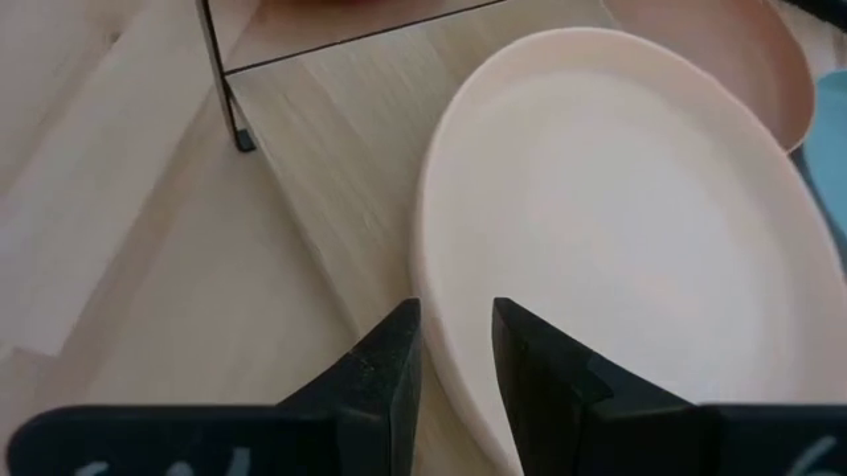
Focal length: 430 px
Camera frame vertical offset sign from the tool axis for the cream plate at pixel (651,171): up
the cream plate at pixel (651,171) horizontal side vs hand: right
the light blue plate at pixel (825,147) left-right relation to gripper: right
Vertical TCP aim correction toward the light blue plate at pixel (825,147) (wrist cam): up
